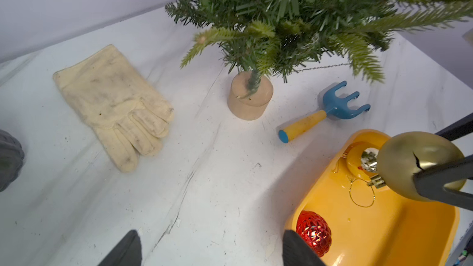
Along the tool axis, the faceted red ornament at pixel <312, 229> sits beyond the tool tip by 126 mm.
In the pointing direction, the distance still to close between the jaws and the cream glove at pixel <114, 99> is 305 mm.
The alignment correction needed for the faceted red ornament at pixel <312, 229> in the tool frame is 131 mm right and 155 mm down.
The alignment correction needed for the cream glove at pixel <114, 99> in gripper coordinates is 190 mm left and 49 mm down.
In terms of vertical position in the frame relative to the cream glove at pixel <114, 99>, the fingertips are further down.
